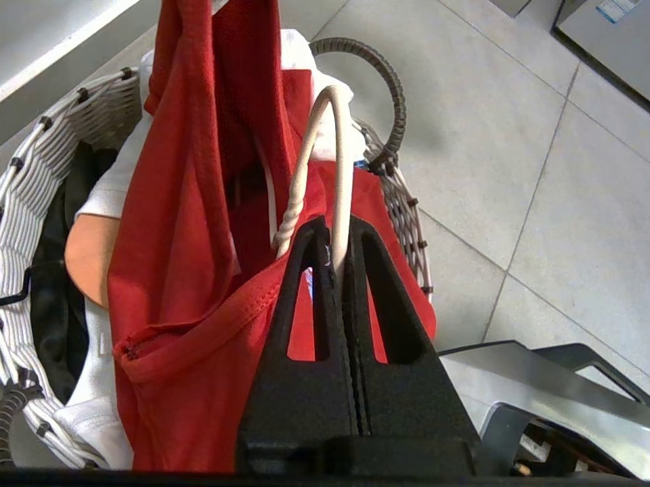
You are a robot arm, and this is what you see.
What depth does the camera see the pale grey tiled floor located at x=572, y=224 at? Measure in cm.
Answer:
Maybe 103cm.
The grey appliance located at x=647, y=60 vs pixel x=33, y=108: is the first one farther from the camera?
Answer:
Yes.
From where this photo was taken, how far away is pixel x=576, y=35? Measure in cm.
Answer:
It's about 125cm away.
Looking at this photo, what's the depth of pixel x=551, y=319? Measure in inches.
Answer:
It's about 36in away.
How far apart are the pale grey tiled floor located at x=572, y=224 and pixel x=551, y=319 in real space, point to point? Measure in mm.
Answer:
My estimate is 254mm.
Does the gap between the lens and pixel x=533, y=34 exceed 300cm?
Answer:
No.
